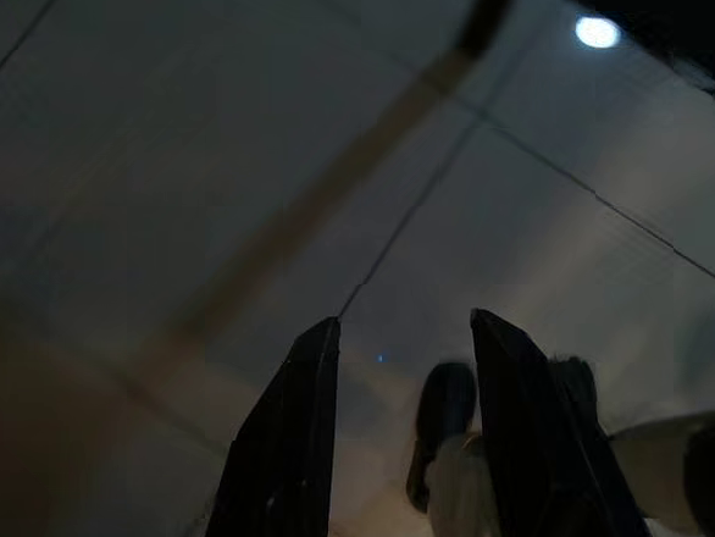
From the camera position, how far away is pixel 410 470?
65.6cm

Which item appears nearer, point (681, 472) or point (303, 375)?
point (303, 375)

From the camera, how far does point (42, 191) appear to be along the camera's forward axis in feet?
2.634

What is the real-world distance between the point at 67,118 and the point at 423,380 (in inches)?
27.75

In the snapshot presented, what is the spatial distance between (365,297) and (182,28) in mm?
537

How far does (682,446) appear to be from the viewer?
1.181ft

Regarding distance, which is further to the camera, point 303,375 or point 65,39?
point 65,39

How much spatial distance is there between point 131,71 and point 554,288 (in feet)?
2.436

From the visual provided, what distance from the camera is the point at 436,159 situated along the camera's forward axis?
67.8 centimetres

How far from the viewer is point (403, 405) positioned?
26.51 inches

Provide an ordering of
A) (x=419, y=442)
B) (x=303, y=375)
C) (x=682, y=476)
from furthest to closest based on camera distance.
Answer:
(x=419, y=442) > (x=682, y=476) > (x=303, y=375)

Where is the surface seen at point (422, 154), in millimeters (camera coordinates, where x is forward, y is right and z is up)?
(679, 89, 157)

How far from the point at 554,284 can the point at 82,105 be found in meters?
0.788

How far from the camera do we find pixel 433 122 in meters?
0.683

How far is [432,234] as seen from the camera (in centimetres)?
67.6

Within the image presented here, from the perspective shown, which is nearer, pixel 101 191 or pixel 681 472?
pixel 681 472

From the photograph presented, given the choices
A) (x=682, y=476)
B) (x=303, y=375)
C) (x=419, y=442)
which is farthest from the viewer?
(x=419, y=442)

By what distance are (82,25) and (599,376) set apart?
951mm

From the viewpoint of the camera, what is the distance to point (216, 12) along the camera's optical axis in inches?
31.65

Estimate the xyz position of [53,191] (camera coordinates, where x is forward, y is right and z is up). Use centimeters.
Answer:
(80.4, -49.5, 12.6)

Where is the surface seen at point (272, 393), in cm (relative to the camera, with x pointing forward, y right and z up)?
(8.6, -1.5, -2.2)

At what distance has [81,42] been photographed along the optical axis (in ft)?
2.641

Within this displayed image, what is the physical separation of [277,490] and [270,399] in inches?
0.72
